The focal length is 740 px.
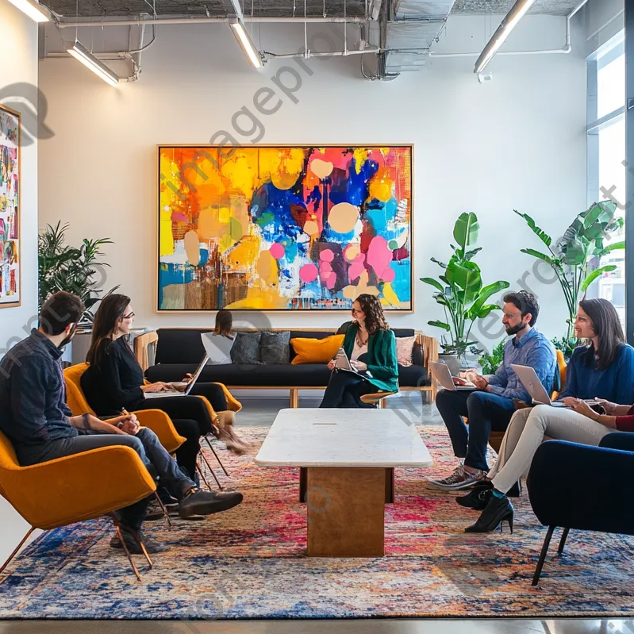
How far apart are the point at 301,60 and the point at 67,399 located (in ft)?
18.0

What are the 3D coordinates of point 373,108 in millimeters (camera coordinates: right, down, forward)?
(644, -2387, 8391)

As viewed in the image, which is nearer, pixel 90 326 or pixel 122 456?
pixel 122 456

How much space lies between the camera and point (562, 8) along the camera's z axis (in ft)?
26.6

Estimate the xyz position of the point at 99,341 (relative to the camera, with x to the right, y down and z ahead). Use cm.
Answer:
(-122, 14, 420)

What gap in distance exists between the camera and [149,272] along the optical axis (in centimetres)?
853

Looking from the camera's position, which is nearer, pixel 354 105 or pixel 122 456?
pixel 122 456

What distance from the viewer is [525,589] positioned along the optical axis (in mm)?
3177

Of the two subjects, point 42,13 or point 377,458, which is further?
point 42,13

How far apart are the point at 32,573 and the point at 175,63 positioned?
6476 mm

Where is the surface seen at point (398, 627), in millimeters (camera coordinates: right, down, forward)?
(310, 1171, 2858)

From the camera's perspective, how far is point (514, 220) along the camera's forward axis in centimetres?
847

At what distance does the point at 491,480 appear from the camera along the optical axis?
425cm

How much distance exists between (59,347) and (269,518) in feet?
5.07

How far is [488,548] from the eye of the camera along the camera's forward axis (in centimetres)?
369

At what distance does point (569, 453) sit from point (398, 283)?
5.41m

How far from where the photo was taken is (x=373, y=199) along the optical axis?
8.39 metres

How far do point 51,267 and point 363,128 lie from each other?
3715 millimetres

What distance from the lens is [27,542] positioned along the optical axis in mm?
3797

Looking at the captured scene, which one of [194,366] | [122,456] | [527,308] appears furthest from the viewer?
[194,366]

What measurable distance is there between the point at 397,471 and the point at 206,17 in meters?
4.79

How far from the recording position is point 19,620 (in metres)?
2.92

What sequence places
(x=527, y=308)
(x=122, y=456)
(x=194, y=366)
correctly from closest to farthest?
1. (x=122, y=456)
2. (x=527, y=308)
3. (x=194, y=366)
